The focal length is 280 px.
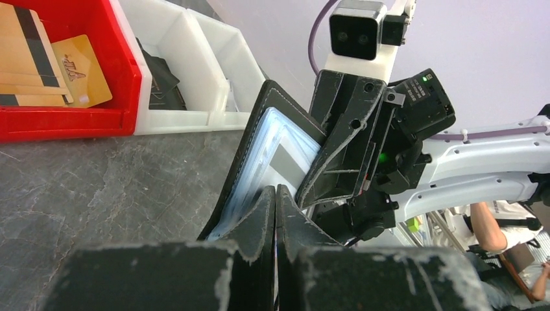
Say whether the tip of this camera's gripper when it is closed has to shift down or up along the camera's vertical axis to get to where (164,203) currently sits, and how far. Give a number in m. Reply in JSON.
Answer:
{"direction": "down", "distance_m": 0.037}

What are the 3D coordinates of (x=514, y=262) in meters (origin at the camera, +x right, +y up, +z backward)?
(2.256, -1.022, -2.663)

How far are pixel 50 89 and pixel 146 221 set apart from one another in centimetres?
16.1

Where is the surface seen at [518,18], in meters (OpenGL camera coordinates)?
(0.461, 0.267, -0.537)

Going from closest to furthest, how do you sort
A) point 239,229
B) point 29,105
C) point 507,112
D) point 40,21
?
point 239,229, point 29,105, point 40,21, point 507,112

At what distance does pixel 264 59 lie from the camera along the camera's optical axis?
714 millimetres

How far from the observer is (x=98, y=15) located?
300 mm

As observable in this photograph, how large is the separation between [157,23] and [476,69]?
0.630m

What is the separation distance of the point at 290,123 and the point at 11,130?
22.9cm

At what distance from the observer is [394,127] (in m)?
0.315

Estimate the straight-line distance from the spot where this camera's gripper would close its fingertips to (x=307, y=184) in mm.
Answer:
46

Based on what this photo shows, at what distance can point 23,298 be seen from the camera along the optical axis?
206mm

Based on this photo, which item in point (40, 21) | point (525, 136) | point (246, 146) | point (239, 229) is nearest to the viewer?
point (239, 229)

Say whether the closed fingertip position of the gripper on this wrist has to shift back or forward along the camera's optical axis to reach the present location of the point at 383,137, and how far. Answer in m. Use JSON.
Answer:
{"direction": "forward", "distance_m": 0.095}

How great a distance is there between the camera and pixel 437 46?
596 millimetres

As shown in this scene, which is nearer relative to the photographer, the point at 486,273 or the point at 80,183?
the point at 80,183

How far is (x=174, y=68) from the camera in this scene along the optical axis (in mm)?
421

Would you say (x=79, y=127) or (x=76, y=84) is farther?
(x=76, y=84)

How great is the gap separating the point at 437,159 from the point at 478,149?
5.4cm

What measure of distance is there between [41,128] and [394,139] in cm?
35.1

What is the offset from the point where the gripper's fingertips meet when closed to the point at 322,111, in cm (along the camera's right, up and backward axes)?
(3.7, 5.5, -8.1)

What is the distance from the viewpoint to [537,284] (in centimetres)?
259.3

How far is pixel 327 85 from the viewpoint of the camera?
23.6 centimetres

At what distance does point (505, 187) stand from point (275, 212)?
0.437m

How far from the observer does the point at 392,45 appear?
24.4 centimetres

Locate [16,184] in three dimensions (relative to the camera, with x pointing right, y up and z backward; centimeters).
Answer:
(-22.2, -2.4, -23.4)

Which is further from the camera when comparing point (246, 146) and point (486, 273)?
point (486, 273)
